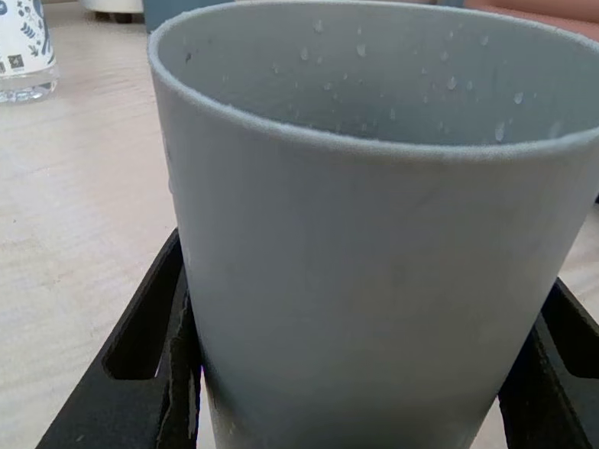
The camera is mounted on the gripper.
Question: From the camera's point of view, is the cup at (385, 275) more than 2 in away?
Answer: yes

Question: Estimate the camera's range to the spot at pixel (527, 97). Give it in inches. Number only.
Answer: 3.9

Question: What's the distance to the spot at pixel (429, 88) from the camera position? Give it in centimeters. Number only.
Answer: 11.7

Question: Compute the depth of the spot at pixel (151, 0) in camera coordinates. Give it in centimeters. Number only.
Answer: 65.9

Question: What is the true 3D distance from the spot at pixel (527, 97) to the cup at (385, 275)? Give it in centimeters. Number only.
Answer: 5.9

